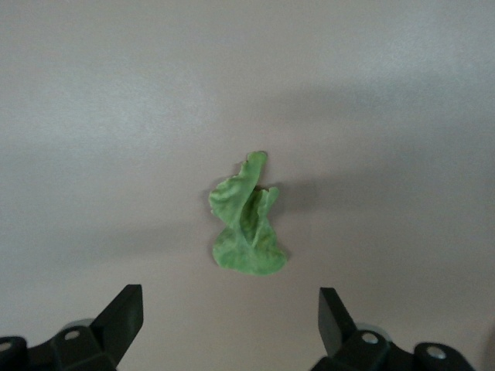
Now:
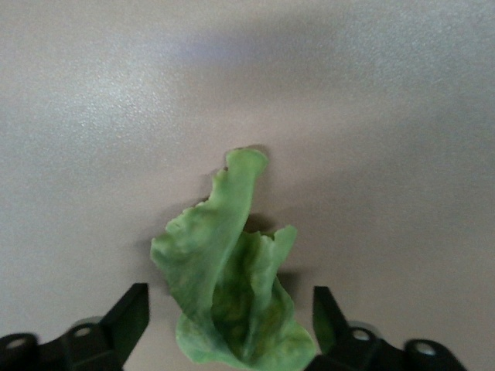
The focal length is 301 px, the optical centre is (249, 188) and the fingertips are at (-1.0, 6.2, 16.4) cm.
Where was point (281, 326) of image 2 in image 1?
[268, 242]
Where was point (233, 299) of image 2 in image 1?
[247, 221]
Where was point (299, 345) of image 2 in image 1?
[277, 254]
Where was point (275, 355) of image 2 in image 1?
[266, 254]
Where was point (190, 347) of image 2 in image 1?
[221, 252]
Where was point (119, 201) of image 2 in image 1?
[192, 173]
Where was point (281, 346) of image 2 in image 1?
[269, 252]
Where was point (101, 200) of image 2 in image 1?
[183, 173]
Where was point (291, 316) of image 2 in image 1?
[273, 240]
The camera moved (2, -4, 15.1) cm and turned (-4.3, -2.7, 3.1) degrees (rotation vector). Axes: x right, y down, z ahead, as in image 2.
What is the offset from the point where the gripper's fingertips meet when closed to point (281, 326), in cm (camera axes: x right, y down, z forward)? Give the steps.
Same point in image 1: (268, 242)
Lens distortion: small
Corrected for the turn = (268, 242) rotated by (4.3, 2.7, -3.1) degrees = (284, 218)
Disparity in y = 218 − 326 = -108 px
Pixels from centre = 218 − 188 = 30 px
Depth = (focal length × move down − pixels from centre × move ahead) / disparity = (301 × (-4) − 30 × 15.1) / (-108) = (-1204 − 453) / (-108) = -1657 / (-108) = 15.3 cm
Right of the camera = (x − centre x) × depth / focal length = (281 − 249) × 15.3 / 301 = 1.6 cm
Down from the camera = (y − centre y) × depth / focal length = (326 − 188) × 15.3 / 301 = 7.0 cm
From the fingertips = (right, down, depth) − fingertips = (1.6, 7.0, 15.3) − (-1.0, 6.2, 16.4) = (2.6, 0.8, -1.1) cm
Is that point where the fingertips would close? maybe
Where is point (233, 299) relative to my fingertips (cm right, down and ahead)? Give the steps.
Same point in image 1: (247, 221)
Lens distortion: small
Corrected for the turn = (247, 221) rotated by (4.3, 2.7, -3.1) degrees = (262, 198)
Disparity in y = 198 − 299 = -101 px
Pixels from centre = 198 − 188 = 10 px
Depth = (focal length × move down − pixels from centre × move ahead) / disparity = (301 × (-4) − 10 × 15.1) / (-101) = (-1204 − 151) / (-101) = -1355 / (-101) = 13.4 cm
Right of the camera = (x − centre x) × depth / focal length = (233 − 249) × 13.4 / 301 = -0.7 cm
Down from the camera = (y − centre y) × depth / focal length = (299 − 188) × 13.4 / 301 = 4.9 cm
From the fingertips = (right, down, depth) − fingertips = (-0.7, 4.9, 13.4) − (-1.0, 6.2, 16.4) = (0.3, -1.3, -3.0) cm
Is that point where the fingertips would close? maybe
